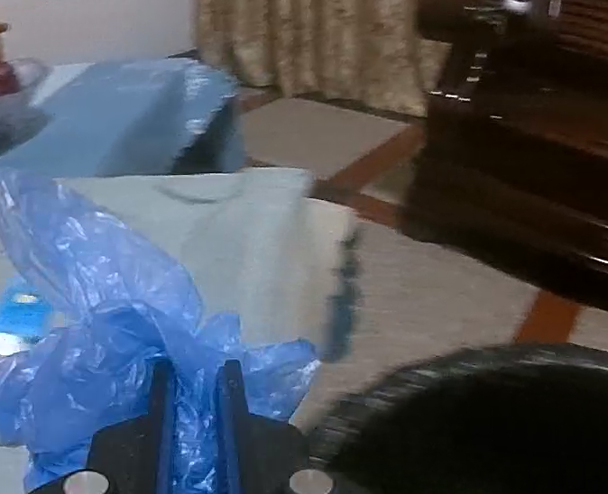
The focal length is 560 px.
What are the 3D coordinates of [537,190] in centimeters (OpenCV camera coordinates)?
(52.9, -12.1, 116.6)

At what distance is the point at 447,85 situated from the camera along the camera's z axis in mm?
1255

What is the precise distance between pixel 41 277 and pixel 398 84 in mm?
2202

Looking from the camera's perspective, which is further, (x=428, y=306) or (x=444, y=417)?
(x=428, y=306)

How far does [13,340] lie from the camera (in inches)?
13.12

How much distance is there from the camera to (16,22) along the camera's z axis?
5.810 ft

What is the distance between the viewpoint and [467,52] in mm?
1227

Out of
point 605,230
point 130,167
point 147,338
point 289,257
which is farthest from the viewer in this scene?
point 605,230

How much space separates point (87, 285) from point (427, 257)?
128.4cm

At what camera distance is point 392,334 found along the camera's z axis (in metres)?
1.140

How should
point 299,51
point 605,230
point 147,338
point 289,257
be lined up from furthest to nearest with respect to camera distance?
point 299,51
point 605,230
point 289,257
point 147,338

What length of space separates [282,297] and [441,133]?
38.62 inches

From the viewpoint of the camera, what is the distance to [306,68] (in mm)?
2363

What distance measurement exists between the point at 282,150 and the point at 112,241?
1802 millimetres

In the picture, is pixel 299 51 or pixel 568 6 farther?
pixel 299 51

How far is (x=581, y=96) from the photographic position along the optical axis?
1399 mm

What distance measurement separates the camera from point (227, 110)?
107.3 cm

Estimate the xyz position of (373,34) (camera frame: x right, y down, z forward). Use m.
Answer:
(0.305, -0.850, 2.131)

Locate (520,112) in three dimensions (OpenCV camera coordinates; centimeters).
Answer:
(52.0, -30.7, 121.5)

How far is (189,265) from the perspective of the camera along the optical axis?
433 mm

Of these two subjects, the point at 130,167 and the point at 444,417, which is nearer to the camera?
the point at 444,417

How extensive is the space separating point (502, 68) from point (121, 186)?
1314mm

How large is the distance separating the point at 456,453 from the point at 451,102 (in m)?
1.030
